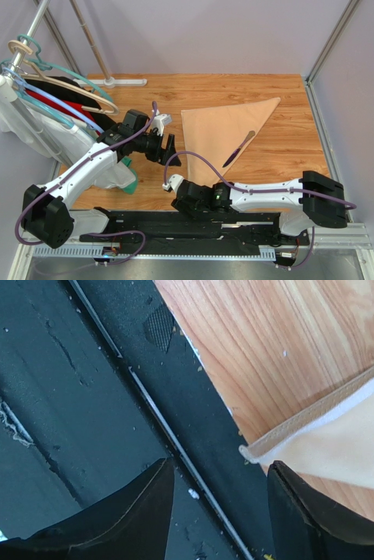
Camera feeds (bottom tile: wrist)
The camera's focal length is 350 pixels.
Please compare the spot at column 162, row 504 and the spot at column 8, row 329 and say which is nearer to the camera. Tell me briefly.
The spot at column 162, row 504.
Between the spot at column 339, row 352 and the spot at column 11, row 393, which is further from where the shot was taken? Answer in a sentence.
I think the spot at column 11, row 393.
Camera-to-spot at column 201, row 377 range (centimeters)? Tell me briefly.
Roughly 18.9 cm.
Is the spot at column 347, row 505 more distant from the camera than 40 cm? True or false?
False.
Tell me how far it is between the spot at column 8, row 329 and the spot at column 162, row 504. Give it in centimeters. Tell me briefly.
Around 12.8 cm, point to point.
Let me know the depth of the spot at column 67, row 459. Give it in centimeters. Tell me briefly.
Somewhere near 20.1 cm.
Report the point-to-point distance between the spot at column 347, row 505 and the spot at column 67, row 459. Give it in centimeters. Tell me briefly.
Best guess: 15.7 cm.
